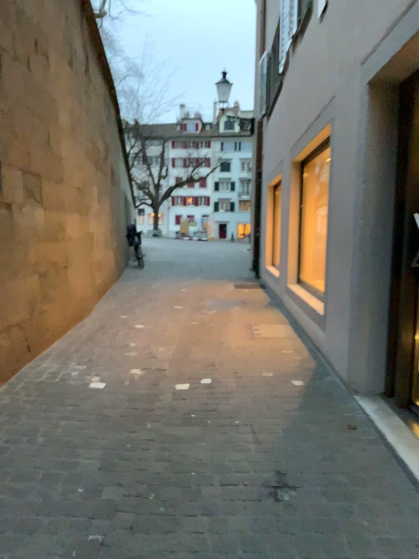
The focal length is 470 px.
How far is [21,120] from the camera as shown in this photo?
3902 millimetres

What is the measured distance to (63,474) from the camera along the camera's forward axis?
7.44ft

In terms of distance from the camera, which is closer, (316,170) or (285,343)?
(316,170)

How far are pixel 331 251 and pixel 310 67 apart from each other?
2.29 meters

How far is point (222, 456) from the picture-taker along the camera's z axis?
2436 mm

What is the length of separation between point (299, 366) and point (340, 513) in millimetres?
1921

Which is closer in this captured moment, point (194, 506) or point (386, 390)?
point (194, 506)

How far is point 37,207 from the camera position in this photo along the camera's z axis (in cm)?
416

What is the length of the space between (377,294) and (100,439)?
1.98 m

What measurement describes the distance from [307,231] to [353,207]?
1.13m

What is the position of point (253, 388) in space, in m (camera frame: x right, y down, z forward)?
(0.32, 0.84, 3.40)

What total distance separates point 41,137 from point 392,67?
121 inches

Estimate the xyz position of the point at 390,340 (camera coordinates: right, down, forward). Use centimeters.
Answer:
(119, 44, 304)

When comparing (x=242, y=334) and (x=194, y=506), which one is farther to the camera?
(x=242, y=334)

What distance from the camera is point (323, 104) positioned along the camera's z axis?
13.0ft

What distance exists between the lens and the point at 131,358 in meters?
4.14

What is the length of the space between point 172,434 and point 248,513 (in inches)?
32.8

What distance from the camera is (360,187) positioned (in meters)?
3.17

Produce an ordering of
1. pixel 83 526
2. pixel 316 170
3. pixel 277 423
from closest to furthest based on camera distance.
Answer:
1. pixel 83 526
2. pixel 277 423
3. pixel 316 170

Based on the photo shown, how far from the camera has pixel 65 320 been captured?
4.89 m

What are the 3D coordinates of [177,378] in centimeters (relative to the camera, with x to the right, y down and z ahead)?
(-25, 82, 366)

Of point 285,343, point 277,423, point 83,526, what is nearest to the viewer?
point 83,526

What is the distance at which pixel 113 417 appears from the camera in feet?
9.59
